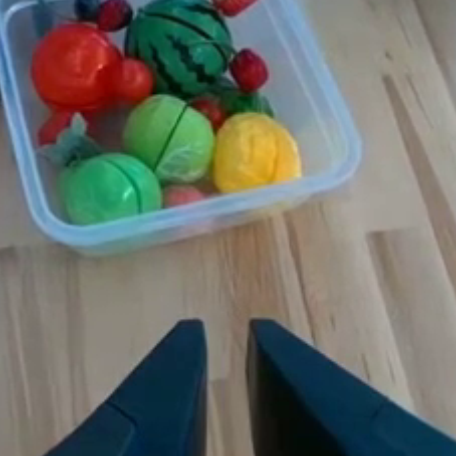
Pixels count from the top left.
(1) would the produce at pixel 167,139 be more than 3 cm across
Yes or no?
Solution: yes
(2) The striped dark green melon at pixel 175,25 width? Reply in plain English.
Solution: The striped dark green melon at pixel 175,25: about 5.3 cm.
